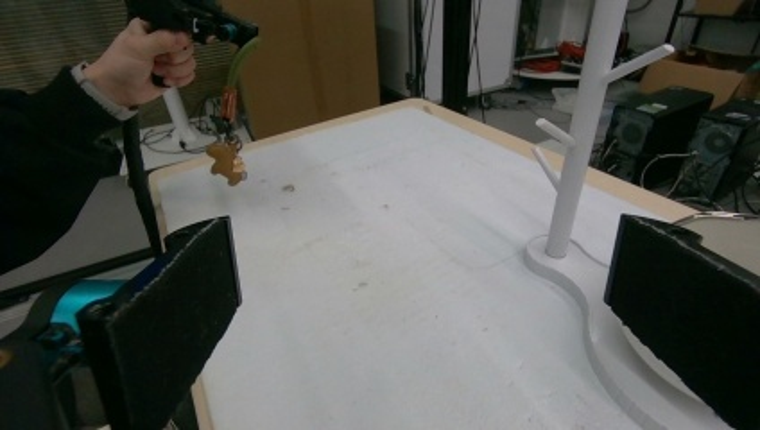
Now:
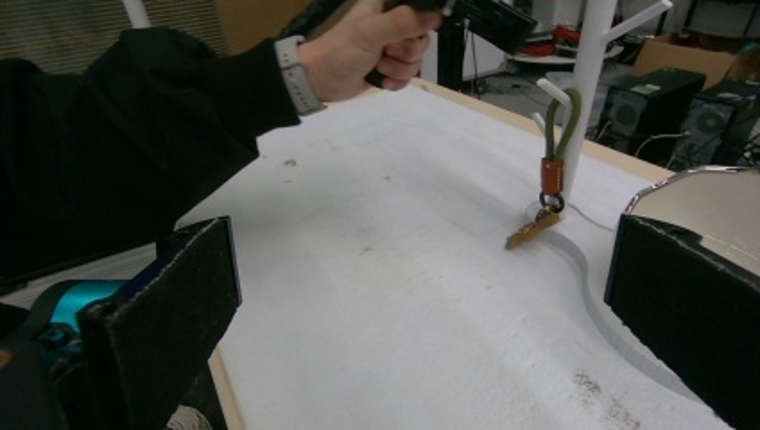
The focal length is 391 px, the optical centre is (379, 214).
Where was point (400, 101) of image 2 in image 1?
[402, 123]
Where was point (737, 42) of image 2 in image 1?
[745, 60]
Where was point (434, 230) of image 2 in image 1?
[431, 264]
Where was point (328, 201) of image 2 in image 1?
[325, 231]
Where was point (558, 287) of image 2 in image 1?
[558, 331]
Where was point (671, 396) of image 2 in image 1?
out of view
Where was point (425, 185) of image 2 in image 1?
[424, 215]
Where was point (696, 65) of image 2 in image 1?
[703, 84]
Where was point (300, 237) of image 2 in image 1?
[294, 269]
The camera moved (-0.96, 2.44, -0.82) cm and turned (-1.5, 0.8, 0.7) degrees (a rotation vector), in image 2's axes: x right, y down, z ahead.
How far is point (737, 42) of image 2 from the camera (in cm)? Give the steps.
Same point in image 1: (745, 60)
Lens distortion: small
Without the rotation = (745, 60) rotated by (1.5, -0.8, -0.7) degrees = (737, 46)
Disparity in y = 46 - 42 = 4 px, too small to triangulate
Depth ~ 233.0 cm
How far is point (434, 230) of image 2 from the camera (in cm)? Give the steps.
Same point in image 1: (431, 264)
Lens distortion: small
Without the rotation = (431, 264) rotated by (1.5, -0.8, -0.7) degrees = (426, 253)
Disparity in y = 253 - 230 = 23 px
Pixels from centre = 253 - 214 = 39 px
Depth = (focal length * move down - pixels from centre * move ahead) / disparity = (391 * 2.44 - 39 * (-0.82)) / 23 = (954.04 - (-31.98)) / 23 = 986.02 / 23 = 42.9 cm
